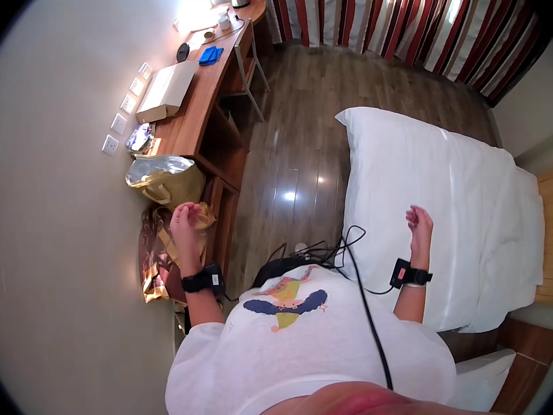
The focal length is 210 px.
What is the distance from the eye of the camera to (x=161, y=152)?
2.870ft

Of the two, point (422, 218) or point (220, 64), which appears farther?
point (220, 64)

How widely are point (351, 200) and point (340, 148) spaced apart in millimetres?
653

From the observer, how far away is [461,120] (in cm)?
137.4

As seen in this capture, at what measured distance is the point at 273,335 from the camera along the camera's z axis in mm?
224

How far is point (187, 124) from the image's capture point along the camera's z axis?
0.883m

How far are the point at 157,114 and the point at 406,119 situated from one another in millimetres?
1370

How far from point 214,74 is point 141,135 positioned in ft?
1.600

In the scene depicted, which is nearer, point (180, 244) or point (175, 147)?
point (180, 244)

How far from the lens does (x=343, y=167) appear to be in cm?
149.0

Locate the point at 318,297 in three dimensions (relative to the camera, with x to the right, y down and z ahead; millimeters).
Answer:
(62, 131, 287)

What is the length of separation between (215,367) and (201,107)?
1.005 metres

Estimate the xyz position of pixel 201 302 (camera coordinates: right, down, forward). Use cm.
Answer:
(-15.7, 19.5, 39.1)

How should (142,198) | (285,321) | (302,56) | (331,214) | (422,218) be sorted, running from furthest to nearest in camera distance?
(302,56) → (331,214) → (142,198) → (422,218) → (285,321)

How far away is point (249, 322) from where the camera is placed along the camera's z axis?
0.259 metres

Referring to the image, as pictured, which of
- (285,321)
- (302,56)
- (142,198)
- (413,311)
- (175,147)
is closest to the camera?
(285,321)

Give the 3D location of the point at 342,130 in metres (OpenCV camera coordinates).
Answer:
(0.507, -0.598, 1.503)

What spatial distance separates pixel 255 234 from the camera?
1482 millimetres

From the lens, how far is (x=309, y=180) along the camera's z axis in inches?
59.00

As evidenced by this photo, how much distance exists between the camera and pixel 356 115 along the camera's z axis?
1075 mm

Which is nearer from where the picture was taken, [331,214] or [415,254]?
[415,254]

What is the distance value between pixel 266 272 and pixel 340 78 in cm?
176.5

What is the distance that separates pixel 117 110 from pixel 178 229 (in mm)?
812
